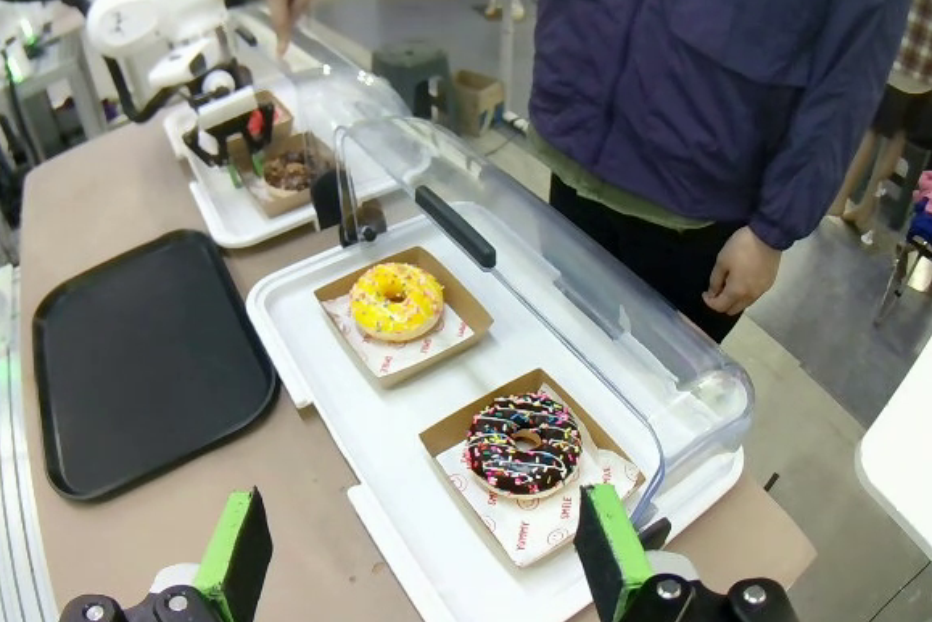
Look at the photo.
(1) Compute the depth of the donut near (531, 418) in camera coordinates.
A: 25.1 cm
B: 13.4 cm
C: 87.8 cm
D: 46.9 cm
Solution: D
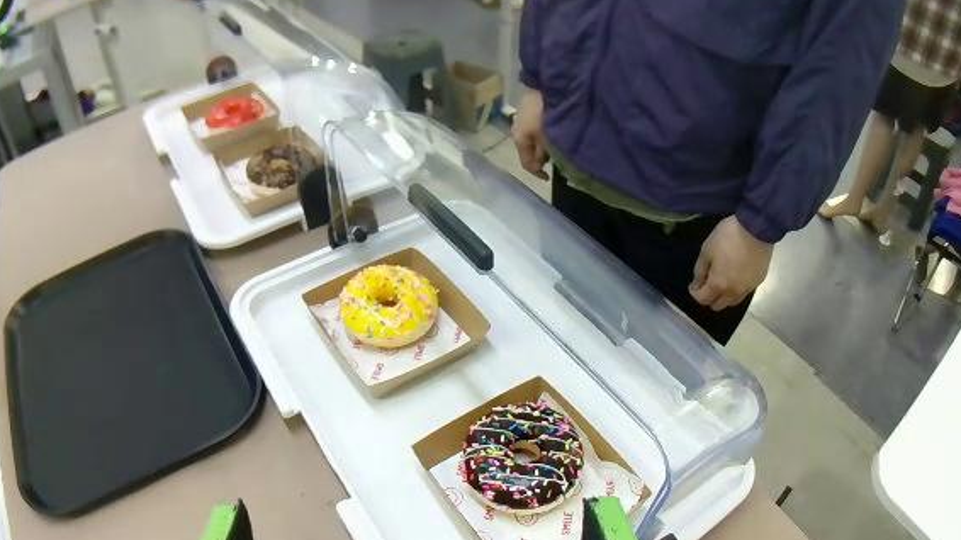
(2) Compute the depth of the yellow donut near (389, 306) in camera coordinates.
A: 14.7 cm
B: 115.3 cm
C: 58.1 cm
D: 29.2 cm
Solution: C
